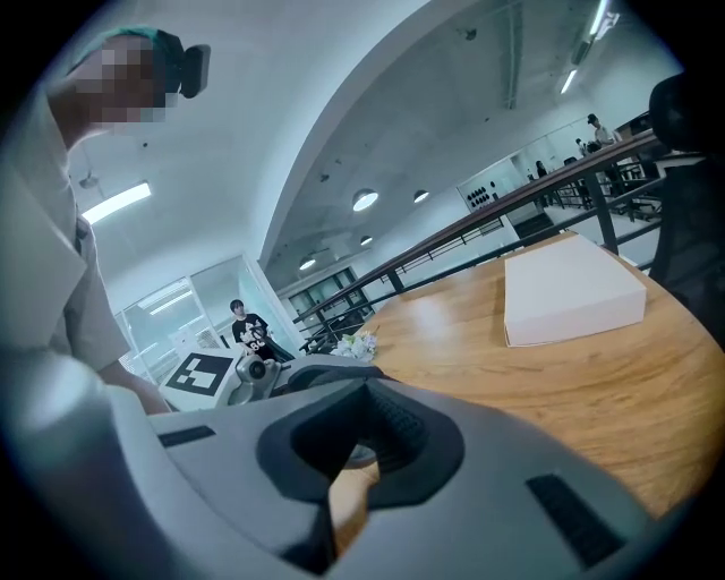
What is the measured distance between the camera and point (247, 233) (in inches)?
93.71

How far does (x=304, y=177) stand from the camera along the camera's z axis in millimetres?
1403

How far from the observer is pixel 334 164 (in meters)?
2.781

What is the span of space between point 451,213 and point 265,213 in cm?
540.3

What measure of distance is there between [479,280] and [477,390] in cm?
48.1

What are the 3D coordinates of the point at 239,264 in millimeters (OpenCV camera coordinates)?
(-2101, -514, 2444)

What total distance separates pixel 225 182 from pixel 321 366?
98.92 inches

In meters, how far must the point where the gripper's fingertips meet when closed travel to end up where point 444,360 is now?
0.291

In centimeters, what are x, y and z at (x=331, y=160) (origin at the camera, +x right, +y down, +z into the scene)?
(-62.9, -249.3, 262.9)

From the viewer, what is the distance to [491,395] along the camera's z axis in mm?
193

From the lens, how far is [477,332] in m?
0.337

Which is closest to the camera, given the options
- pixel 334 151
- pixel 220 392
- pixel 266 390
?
pixel 220 392

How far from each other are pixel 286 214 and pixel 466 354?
2.212 meters

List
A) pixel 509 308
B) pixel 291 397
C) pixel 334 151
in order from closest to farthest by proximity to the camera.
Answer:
pixel 291 397 < pixel 509 308 < pixel 334 151

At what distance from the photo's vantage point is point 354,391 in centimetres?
8.9

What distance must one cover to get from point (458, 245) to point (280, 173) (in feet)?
18.487

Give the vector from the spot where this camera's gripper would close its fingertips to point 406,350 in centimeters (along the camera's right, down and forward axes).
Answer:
(11.9, 9.9, 34.2)

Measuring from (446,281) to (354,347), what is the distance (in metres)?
0.565

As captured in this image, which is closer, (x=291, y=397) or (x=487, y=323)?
(x=291, y=397)

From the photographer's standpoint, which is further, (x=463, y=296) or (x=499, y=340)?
(x=463, y=296)

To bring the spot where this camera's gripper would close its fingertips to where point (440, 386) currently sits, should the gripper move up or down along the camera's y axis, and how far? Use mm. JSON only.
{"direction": "down", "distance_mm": 111}

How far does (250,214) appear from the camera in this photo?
6.801 feet

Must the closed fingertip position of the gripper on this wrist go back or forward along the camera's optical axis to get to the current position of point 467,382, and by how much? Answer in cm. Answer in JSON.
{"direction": "forward", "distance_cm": 13.6}

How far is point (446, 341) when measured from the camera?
0.378 metres

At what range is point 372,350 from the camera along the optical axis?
500 millimetres

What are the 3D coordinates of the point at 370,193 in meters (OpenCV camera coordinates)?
(0.096, -1.761, 2.674)

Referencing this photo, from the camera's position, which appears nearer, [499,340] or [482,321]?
[499,340]
